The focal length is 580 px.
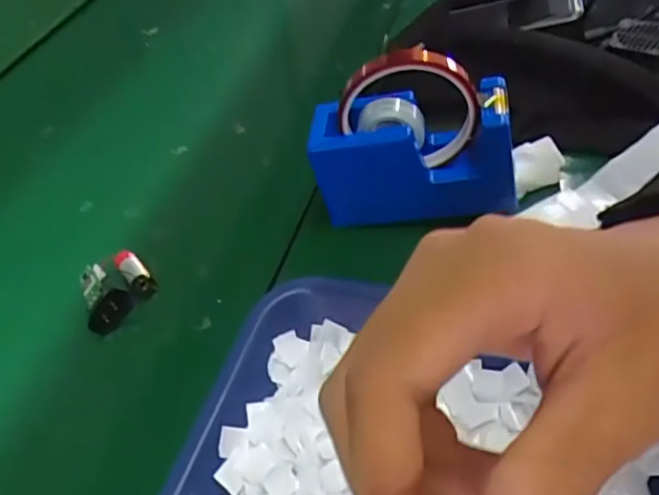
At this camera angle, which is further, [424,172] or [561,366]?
[424,172]

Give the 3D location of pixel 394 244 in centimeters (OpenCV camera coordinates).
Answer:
(4.9, -0.3, 43.3)

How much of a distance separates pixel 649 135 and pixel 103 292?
0.396 metres

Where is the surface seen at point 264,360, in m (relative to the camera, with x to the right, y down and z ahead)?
(-0.038, 0.065, 0.332)

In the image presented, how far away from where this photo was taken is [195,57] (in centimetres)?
63.2

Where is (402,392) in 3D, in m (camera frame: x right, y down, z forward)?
(0.015, 0.031, 0.123)

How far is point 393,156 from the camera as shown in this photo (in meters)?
0.374

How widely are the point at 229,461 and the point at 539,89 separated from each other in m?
0.362

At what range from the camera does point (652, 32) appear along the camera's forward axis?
44.4 centimetres

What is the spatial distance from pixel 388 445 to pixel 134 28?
631 mm

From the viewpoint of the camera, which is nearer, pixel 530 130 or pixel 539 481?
pixel 539 481

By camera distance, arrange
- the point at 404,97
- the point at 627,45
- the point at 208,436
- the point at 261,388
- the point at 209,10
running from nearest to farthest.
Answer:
the point at 208,436 < the point at 261,388 < the point at 404,97 < the point at 627,45 < the point at 209,10

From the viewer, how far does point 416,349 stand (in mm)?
124

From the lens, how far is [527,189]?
0.419 meters

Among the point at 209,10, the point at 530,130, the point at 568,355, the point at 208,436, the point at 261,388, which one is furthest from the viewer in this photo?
the point at 209,10

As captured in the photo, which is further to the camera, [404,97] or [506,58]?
[506,58]

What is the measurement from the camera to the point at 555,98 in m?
0.459

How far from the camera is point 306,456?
29.7cm

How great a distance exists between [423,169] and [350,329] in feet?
0.391

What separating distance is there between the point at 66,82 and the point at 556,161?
46.5cm

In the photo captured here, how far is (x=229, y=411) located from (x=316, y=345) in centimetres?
6.7

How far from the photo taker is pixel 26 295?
0.681 m

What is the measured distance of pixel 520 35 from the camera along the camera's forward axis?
1.482 feet
